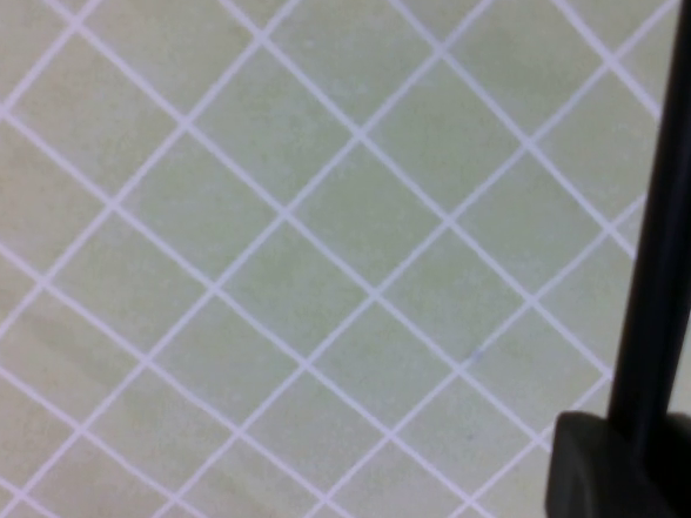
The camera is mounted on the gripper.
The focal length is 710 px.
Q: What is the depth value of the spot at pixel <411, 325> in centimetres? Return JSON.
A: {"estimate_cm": 28.5}
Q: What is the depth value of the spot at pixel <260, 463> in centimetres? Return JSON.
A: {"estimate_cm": 29.8}
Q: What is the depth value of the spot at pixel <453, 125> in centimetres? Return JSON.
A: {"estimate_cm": 26.4}
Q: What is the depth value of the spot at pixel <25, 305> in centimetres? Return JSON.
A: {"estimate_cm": 27.0}
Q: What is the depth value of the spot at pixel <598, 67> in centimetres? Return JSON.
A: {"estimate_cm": 26.4}
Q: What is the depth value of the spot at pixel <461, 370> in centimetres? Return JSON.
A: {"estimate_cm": 29.2}
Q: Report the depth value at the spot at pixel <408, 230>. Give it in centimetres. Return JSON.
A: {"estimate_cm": 27.3}
